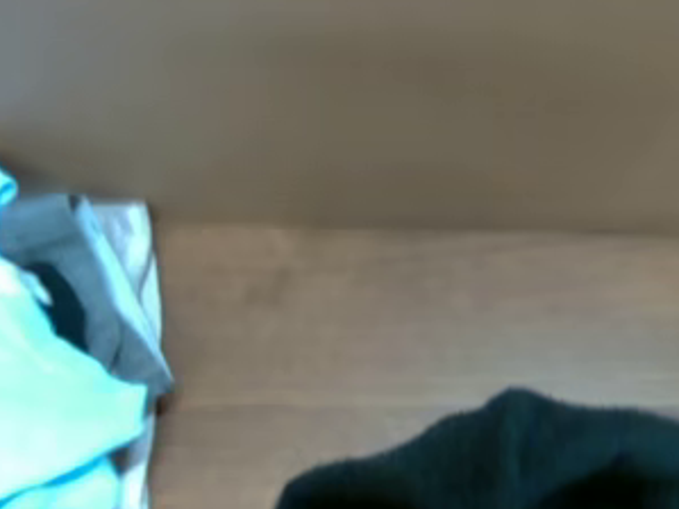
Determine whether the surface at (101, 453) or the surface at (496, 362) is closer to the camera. the surface at (101, 453)
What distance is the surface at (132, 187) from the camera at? 64.5 cm
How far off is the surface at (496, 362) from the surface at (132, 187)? 32.7 cm
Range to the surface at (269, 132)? 56.3 cm
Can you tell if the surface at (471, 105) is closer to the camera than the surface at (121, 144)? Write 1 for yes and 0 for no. 1
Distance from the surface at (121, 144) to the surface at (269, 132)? 11.5 cm
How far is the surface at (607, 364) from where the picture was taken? 57.5 cm
